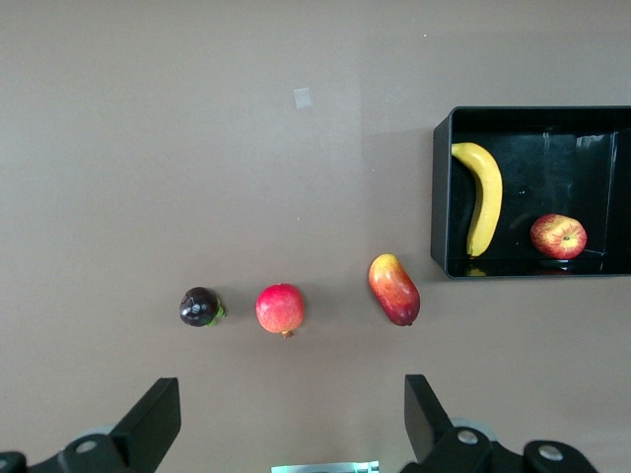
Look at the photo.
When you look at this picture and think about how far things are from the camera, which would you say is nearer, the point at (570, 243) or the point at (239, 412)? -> The point at (570, 243).
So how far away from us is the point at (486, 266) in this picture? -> 23.8 inches.
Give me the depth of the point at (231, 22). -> 23.1 inches.
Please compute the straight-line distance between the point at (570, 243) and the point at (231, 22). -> 24.5 inches.
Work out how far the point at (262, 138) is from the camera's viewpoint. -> 24.0 inches.
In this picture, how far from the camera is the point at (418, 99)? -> 24.0 inches.
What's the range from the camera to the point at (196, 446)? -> 26.8 inches.
